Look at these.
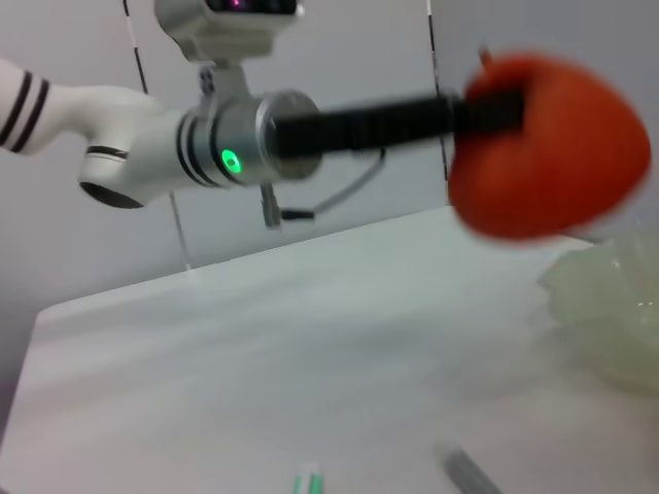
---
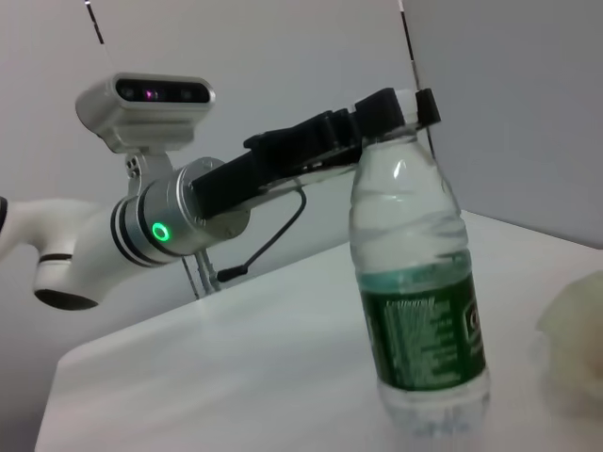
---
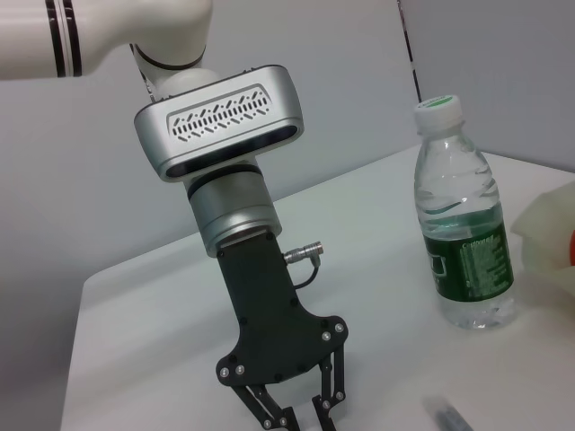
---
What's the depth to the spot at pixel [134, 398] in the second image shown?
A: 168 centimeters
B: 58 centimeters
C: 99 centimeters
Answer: B: 58 centimeters
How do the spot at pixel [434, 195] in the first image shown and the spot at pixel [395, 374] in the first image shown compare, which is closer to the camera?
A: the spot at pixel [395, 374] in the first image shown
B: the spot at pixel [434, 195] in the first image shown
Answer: A: the spot at pixel [395, 374] in the first image shown
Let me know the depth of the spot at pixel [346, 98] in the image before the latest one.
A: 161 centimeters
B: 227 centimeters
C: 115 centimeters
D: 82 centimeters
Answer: D: 82 centimeters
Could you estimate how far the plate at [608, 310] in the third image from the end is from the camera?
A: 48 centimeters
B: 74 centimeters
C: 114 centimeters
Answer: A: 48 centimeters
